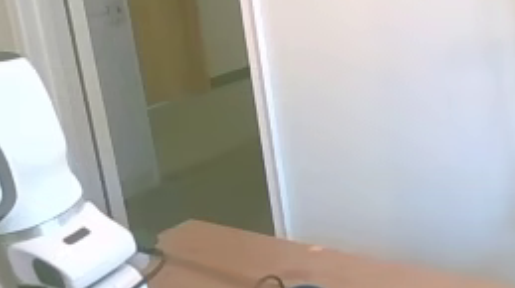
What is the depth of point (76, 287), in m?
0.573
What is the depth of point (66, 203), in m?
0.610
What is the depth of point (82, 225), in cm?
61.5
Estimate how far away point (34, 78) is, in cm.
59.3
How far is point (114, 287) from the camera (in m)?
0.592
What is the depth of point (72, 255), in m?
0.584
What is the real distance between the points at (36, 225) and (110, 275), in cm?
6.7
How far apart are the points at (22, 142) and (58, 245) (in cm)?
8.3
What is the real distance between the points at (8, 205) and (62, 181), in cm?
5.9
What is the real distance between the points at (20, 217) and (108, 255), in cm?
7.2
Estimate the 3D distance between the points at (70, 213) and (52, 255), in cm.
4.1
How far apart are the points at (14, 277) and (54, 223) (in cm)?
5.4
